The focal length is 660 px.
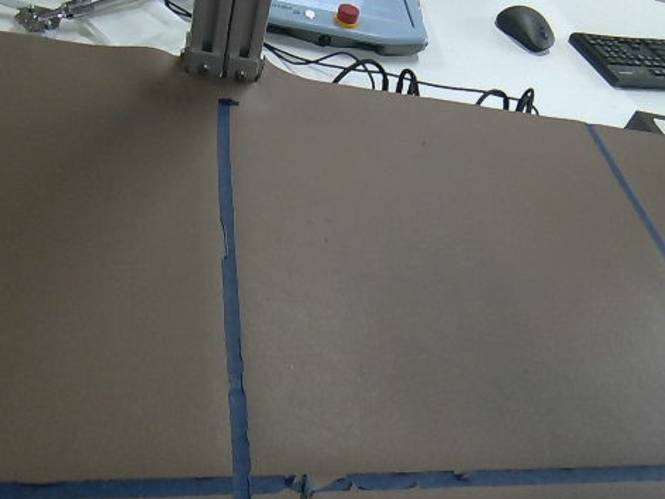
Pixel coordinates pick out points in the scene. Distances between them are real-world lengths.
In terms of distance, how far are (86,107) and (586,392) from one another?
43.4cm

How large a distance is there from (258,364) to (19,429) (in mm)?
134

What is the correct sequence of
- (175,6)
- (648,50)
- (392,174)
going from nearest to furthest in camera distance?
(392,174) → (175,6) → (648,50)

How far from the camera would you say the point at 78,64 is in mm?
559

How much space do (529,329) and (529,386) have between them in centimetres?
5.3

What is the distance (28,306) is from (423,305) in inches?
10.16

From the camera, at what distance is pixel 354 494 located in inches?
14.12

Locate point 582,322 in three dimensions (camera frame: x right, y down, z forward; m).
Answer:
(0.192, 0.056, 0.501)

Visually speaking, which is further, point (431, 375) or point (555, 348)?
point (555, 348)

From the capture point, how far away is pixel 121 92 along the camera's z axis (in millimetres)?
547

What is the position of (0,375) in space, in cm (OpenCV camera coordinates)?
(-17.9, 6.8, 35.4)

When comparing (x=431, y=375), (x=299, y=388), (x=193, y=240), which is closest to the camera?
(x=299, y=388)

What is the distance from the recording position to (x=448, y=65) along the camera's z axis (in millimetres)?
950

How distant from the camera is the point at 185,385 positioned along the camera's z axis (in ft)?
1.24

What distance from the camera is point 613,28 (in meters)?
1.22

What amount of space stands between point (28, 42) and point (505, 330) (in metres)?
0.46

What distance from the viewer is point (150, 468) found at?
13.37 inches

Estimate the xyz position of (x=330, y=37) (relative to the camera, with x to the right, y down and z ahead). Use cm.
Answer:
(-0.3, -28.1, 87.6)

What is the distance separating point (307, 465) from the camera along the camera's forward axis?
36.3cm

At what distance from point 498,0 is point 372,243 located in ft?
2.73

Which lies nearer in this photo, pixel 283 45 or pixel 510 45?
pixel 283 45

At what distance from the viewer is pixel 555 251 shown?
1.816ft

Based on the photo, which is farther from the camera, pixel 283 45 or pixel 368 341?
pixel 283 45
